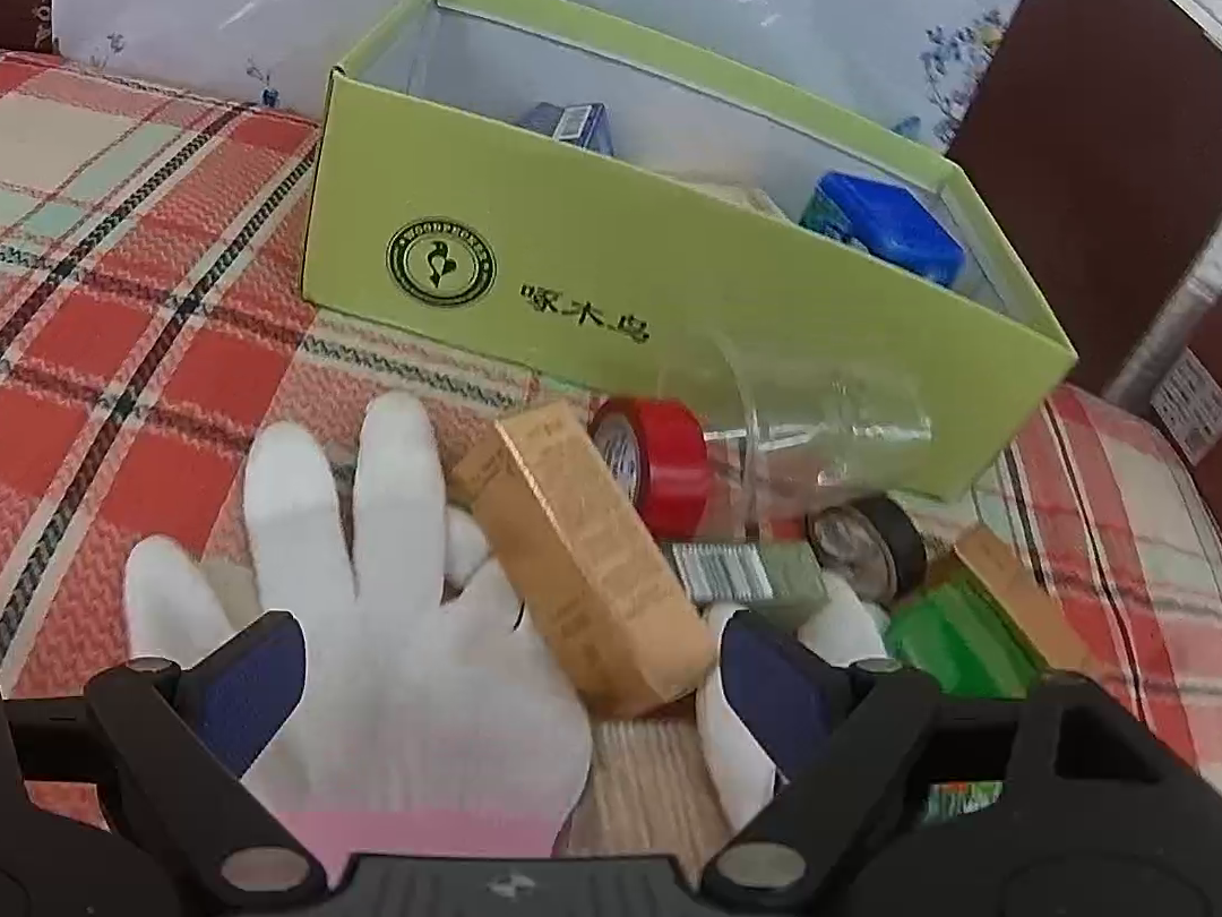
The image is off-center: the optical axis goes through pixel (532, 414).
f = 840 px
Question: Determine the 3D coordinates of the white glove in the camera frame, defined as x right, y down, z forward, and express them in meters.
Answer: (-0.029, 0.050, 0.207)

